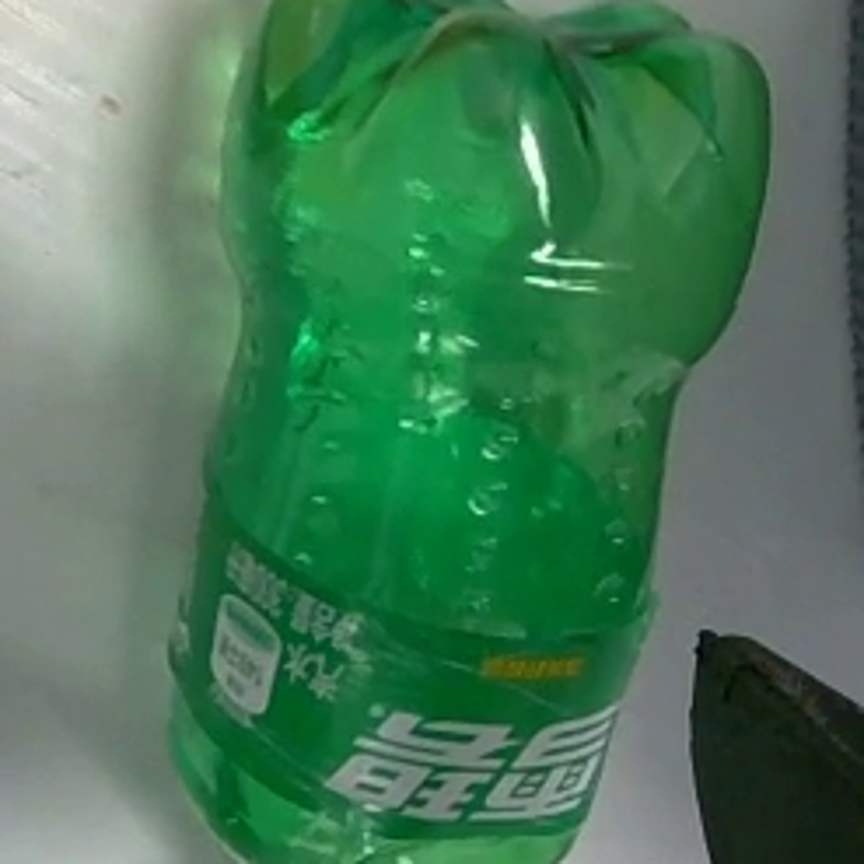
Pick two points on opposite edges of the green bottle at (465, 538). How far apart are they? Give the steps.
True size: about 5.4 cm
Edges: (209, 493), (650, 571)
Size in pixels = sqrt((650 - 209)^2 + (571 - 493)^2) = 448 px
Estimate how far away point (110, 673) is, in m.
0.209
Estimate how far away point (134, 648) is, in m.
0.209
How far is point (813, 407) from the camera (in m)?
0.236
